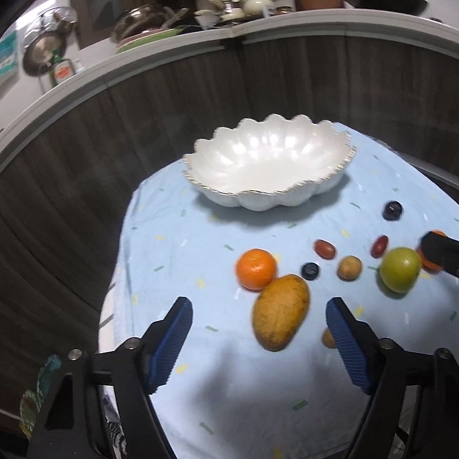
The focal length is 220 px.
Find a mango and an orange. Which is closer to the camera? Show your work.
Mango: at (281, 312), depth: about 18.4 cm
Orange: at (256, 269), depth: about 22.1 cm
Depths: 18.4 < 22.1
Answer: mango
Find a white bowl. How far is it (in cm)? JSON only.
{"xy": [225, 185], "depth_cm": 37.0}
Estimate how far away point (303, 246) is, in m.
0.267
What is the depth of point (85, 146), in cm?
35.9
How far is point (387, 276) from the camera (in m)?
0.188
